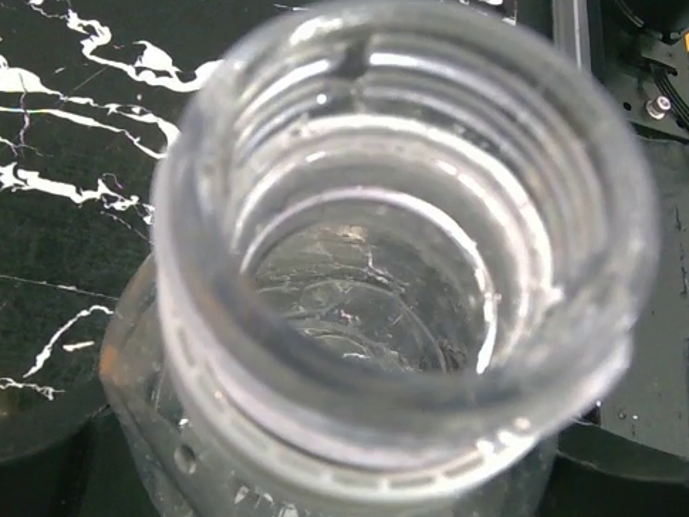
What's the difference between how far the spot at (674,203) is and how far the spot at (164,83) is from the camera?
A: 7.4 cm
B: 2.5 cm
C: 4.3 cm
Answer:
A
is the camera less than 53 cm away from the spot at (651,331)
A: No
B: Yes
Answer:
B
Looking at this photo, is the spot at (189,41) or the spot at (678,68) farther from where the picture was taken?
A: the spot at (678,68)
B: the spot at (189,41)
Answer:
A
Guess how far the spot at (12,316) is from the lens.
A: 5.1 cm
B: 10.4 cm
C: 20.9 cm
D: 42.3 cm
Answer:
C
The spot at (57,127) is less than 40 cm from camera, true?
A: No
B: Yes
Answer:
B
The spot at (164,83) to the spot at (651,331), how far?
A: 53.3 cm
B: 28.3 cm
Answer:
B
